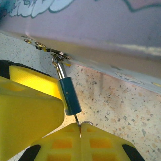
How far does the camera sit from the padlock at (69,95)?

Close to 8.6 cm.

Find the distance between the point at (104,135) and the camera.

Maybe 7.2 cm.

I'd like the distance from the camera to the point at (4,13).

The point at (4,13) sits about 9.8 cm away.

